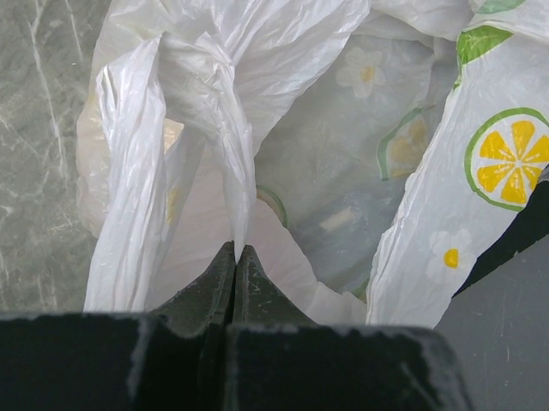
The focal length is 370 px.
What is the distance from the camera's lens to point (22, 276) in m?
0.26

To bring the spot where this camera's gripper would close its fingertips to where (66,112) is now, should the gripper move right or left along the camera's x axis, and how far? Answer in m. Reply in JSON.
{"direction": "left", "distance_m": 0.139}

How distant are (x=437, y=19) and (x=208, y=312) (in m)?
0.27

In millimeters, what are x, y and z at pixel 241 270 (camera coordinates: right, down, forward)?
(-10, 19, 110)

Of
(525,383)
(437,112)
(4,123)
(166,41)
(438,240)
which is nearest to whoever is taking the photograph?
(166,41)

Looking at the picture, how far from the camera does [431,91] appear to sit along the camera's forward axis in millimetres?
313

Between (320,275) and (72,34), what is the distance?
262 millimetres

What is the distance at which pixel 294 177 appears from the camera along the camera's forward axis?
0.965 ft

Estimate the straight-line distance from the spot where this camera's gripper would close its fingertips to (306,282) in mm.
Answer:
98

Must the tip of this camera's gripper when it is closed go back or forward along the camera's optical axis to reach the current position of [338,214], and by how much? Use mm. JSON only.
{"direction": "forward", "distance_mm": 155}

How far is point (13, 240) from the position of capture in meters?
0.26

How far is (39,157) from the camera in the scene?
261 mm

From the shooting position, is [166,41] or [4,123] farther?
[4,123]

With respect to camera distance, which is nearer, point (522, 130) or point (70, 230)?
point (522, 130)

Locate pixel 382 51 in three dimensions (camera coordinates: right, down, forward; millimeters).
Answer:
(86, -124, 302)

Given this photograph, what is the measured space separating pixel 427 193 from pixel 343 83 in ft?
0.40

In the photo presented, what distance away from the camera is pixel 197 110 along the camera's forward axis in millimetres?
123

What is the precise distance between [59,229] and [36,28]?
0.14m

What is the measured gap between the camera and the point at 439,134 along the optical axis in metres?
0.23

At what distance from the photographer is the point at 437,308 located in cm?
21.0

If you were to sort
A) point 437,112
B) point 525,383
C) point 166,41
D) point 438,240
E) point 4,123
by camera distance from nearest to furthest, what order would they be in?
point 166,41 → point 438,240 → point 4,123 → point 437,112 → point 525,383

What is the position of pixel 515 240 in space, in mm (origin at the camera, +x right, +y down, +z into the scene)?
(212, 31, 334)

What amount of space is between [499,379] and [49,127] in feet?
1.43

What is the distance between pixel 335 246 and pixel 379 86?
0.14 metres

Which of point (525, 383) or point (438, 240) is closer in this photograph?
point (438, 240)

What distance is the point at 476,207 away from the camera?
0.765 feet

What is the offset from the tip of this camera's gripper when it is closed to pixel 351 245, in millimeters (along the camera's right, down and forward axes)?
(76, 14, 159)
